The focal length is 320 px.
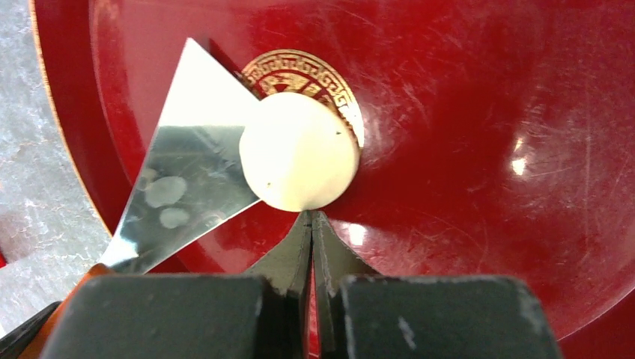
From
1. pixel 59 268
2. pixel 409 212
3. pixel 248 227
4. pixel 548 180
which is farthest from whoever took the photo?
pixel 59 268

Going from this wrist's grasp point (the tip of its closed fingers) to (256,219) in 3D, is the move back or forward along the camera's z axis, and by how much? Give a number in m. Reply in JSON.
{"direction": "forward", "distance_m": 0.031}

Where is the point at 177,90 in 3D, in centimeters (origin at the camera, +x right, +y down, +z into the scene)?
(-6.8, -4.5, 15.8)

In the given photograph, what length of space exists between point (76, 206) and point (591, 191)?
350 millimetres

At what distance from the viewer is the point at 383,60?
121 mm

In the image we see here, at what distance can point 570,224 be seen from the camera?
0.370 feet

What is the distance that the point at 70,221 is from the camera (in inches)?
11.64

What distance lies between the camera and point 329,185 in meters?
0.139

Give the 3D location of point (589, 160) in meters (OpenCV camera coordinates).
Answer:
(0.089, -0.007, 0.104)

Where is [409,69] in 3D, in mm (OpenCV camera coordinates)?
(35, -41, 119)

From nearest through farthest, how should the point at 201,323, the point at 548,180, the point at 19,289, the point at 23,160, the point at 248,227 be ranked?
1. the point at 201,323
2. the point at 548,180
3. the point at 248,227
4. the point at 23,160
5. the point at 19,289

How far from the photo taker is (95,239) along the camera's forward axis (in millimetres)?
286

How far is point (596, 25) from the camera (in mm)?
93

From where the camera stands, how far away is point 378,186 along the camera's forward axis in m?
0.137

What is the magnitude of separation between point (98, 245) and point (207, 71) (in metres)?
0.228

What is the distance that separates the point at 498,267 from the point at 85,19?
241 mm

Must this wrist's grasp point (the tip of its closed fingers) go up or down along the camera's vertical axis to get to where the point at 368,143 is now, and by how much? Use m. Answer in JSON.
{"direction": "up", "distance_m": 0.032}

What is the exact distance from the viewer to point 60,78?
0.589 ft

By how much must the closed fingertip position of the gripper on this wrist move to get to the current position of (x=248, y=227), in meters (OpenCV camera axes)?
(-0.037, 0.010, 0.037)

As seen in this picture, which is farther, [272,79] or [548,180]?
[272,79]

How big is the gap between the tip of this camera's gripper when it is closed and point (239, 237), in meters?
0.064

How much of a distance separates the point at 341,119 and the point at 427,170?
40 mm

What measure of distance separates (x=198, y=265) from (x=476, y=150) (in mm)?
184

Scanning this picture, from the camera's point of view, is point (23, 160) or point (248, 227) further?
point (23, 160)

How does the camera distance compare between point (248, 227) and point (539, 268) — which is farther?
point (248, 227)

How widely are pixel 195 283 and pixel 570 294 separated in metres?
0.142

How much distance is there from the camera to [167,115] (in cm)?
16.3
